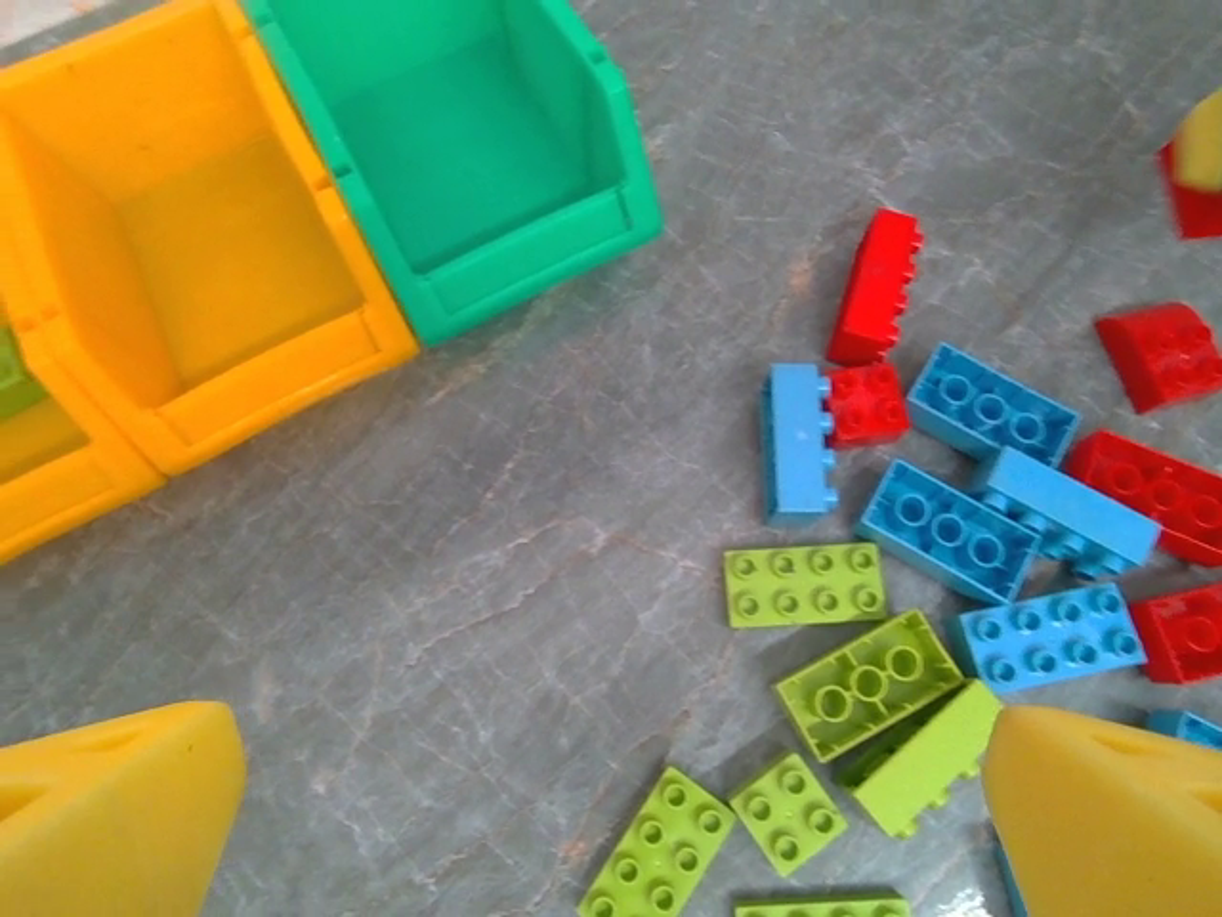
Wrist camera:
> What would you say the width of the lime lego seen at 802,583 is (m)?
0.033m, roughly.
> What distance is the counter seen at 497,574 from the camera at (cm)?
I'd say 32.6cm.
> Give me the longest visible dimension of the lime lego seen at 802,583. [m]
Estimated 0.066m.
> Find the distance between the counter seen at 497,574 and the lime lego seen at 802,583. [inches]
Looks like 5.1in.
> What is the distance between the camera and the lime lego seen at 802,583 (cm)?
Close to 30.9cm.
